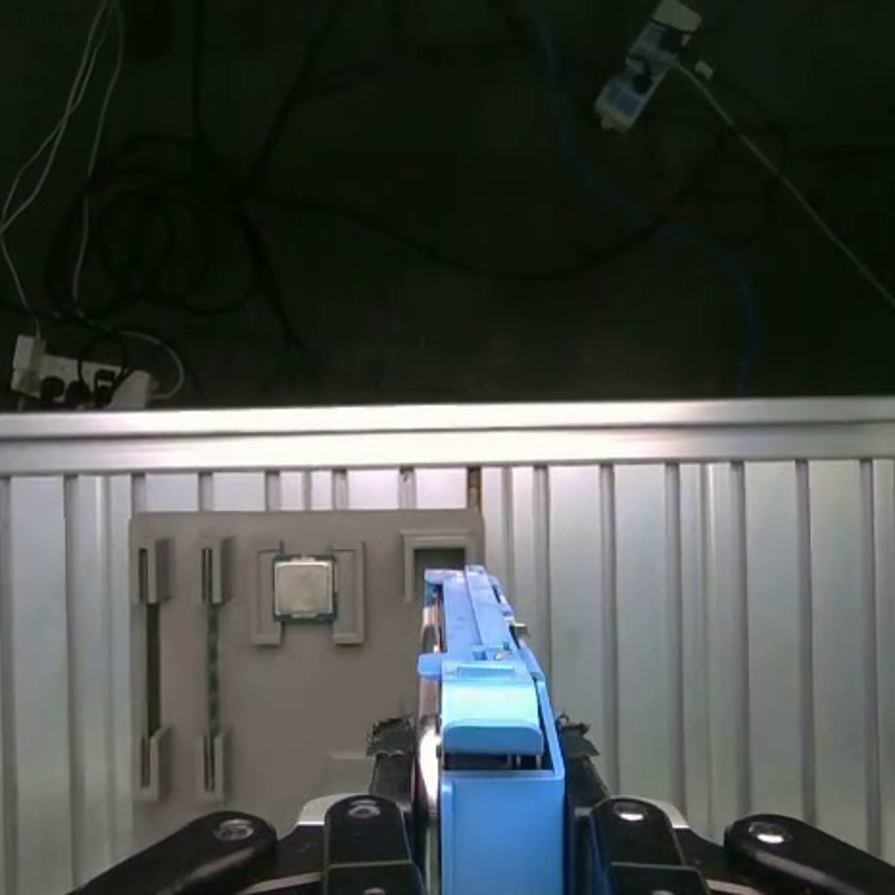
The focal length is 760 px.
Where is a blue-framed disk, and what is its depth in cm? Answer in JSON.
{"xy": [469, 632], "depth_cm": 17.8}
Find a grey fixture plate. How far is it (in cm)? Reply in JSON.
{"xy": [302, 659], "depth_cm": 43.8}
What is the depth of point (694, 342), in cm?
128.1
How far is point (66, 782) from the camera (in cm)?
44.4
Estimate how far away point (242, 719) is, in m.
0.438
